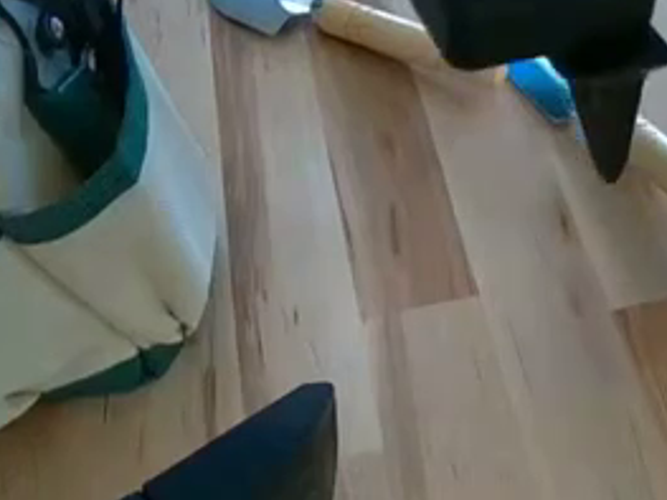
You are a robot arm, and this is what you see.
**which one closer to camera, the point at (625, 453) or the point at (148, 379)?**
the point at (625, 453)

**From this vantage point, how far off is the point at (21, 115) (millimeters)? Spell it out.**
two hundred twelve millimetres

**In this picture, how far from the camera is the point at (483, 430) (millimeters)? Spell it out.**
two hundred sixty-one millimetres

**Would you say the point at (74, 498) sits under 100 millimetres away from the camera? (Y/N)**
N

